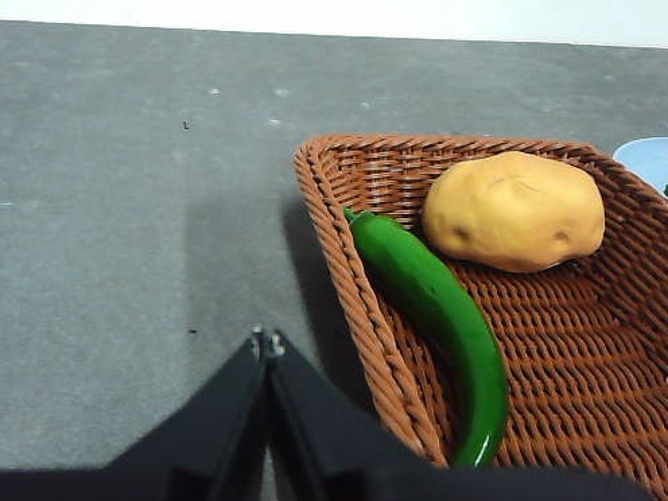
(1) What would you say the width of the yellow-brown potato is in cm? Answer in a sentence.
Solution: From the image, the width of the yellow-brown potato is estimated at 6.4 cm.
